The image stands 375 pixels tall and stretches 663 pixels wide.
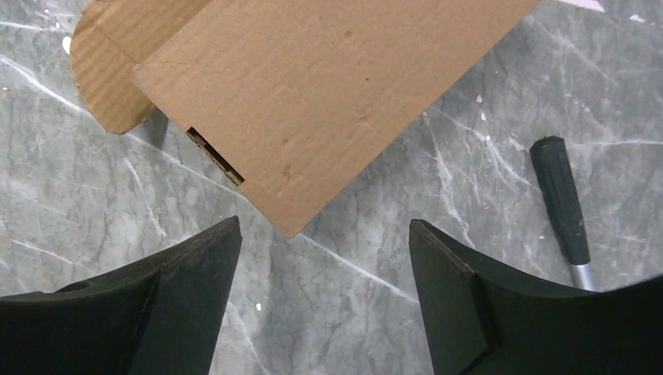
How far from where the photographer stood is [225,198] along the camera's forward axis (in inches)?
7.45

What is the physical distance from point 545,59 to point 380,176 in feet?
0.414

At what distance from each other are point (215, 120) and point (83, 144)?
9.6 centimetres

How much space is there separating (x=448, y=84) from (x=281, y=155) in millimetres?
78

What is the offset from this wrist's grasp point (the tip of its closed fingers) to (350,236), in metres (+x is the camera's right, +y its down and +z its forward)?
(0.013, 0.011, 0.051)

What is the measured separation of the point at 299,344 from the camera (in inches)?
7.92

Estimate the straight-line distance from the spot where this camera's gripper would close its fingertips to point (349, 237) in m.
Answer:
0.054

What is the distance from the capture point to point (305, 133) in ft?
0.460

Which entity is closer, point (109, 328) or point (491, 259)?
point (109, 328)

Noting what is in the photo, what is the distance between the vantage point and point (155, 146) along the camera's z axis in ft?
0.598

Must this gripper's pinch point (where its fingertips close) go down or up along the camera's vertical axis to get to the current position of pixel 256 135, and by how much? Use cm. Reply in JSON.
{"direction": "up", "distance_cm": 3.9}

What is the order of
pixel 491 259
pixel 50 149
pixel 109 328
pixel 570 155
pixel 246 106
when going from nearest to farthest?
pixel 109 328 < pixel 491 259 < pixel 246 106 < pixel 50 149 < pixel 570 155

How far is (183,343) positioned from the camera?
0.310 feet

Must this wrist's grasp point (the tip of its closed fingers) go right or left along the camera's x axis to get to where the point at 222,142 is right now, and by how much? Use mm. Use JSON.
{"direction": "left", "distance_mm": 41}

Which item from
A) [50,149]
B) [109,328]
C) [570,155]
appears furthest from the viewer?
[570,155]

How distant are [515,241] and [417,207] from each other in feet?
0.228

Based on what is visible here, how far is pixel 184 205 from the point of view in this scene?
18.7 cm

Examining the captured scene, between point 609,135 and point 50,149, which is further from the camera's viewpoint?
point 609,135

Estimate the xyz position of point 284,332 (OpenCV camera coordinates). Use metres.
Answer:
(-0.032, 0.086, 0.199)

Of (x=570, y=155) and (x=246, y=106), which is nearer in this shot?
(x=246, y=106)

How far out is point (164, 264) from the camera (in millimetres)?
93

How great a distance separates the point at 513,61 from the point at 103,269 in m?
0.265

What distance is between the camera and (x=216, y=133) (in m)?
0.136

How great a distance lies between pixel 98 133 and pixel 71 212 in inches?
1.76

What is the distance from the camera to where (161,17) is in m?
0.158

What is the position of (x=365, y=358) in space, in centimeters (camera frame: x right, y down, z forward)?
(1.7, 10.6, 20.7)

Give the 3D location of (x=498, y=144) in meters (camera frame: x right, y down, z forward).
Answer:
(0.099, -0.025, 0.208)
